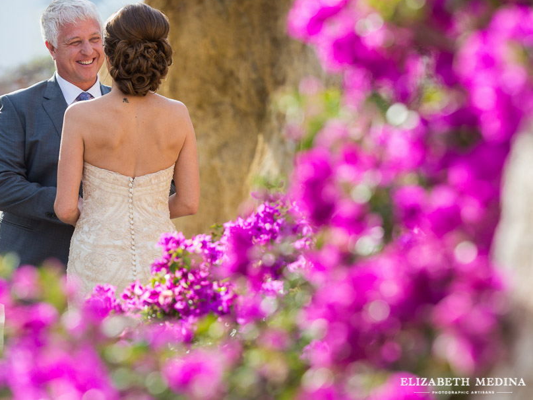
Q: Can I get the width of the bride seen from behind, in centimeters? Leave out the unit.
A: 36
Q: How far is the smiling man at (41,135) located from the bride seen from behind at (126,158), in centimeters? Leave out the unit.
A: 35
